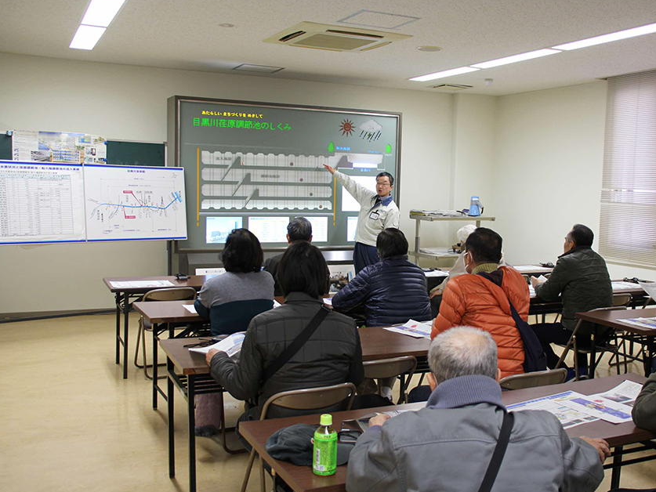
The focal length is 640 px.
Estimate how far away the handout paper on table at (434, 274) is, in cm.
579.3
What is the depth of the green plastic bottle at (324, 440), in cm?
175.7
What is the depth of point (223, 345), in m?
2.852
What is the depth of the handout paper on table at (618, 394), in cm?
254.9
